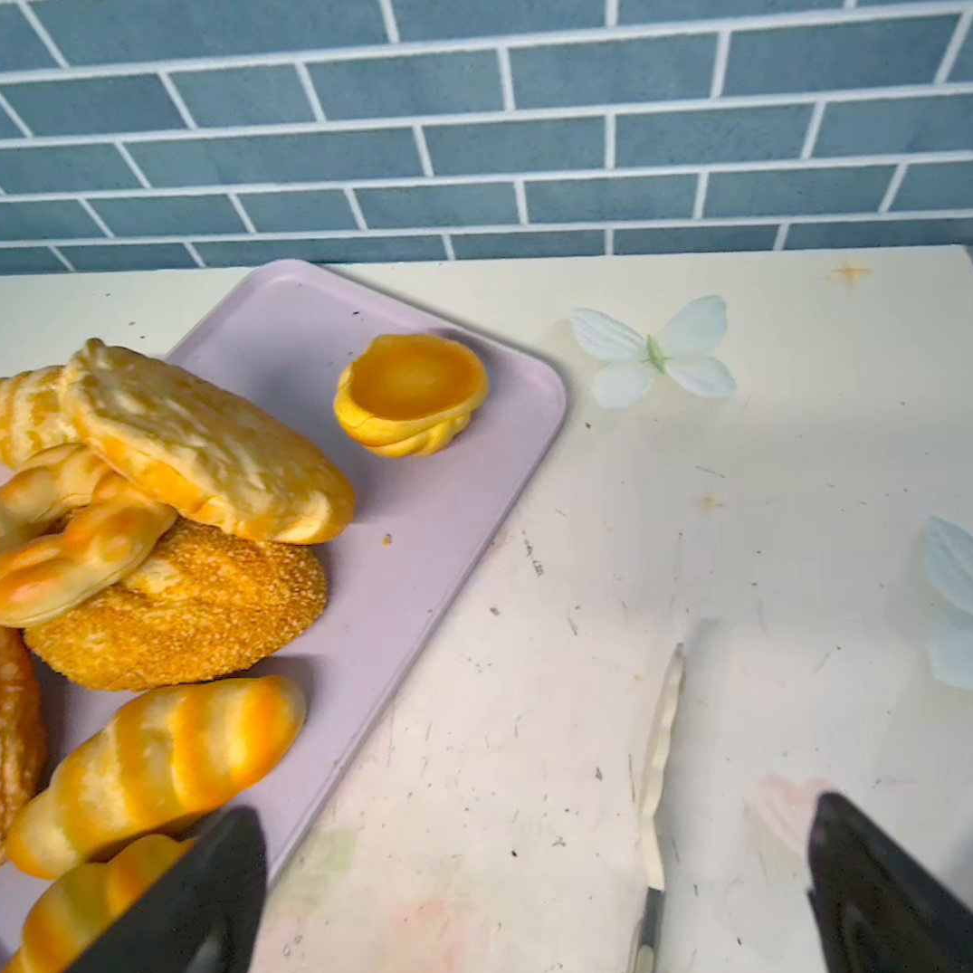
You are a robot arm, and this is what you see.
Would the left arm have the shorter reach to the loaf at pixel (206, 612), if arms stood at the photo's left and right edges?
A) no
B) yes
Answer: B
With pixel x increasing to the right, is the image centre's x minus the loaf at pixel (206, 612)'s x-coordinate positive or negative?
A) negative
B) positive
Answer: B
